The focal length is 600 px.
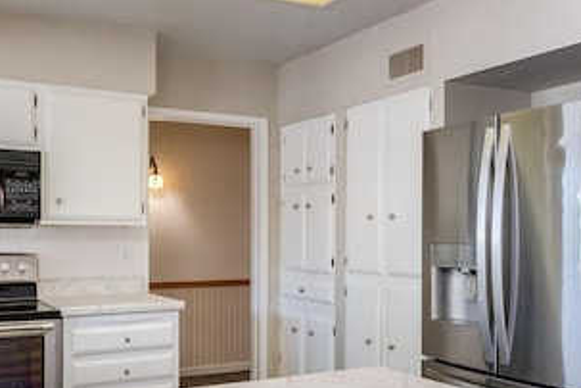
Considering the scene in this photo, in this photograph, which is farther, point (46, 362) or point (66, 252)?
point (66, 252)

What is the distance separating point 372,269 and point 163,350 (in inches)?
50.9

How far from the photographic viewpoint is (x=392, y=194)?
3.51 m

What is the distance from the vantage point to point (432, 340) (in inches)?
113

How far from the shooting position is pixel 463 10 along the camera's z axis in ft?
10.8

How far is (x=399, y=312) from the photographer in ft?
11.2

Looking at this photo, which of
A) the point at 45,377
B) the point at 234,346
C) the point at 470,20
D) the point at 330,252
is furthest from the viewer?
the point at 234,346

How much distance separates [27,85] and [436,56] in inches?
86.5

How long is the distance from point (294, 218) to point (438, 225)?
147cm

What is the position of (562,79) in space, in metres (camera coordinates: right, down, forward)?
(1.35, -0.57, 3.42)

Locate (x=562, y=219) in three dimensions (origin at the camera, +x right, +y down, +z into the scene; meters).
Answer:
(0.96, 0.10, 2.38)

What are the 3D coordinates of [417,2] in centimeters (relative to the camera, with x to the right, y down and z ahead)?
(64, -101, 346)

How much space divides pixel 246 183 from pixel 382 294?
8.90 feet

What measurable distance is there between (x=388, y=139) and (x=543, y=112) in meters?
1.19

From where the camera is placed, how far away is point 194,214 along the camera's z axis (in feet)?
18.3

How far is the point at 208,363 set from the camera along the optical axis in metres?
5.37

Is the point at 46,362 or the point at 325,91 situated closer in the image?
the point at 46,362

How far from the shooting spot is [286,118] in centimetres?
445

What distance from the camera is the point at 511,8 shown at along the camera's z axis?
3.07 meters

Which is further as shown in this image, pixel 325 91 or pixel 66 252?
pixel 325 91

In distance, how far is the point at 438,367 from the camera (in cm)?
285

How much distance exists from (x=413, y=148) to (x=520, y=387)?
4.58 feet

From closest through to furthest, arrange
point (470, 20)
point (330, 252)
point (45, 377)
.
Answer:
point (45, 377)
point (470, 20)
point (330, 252)
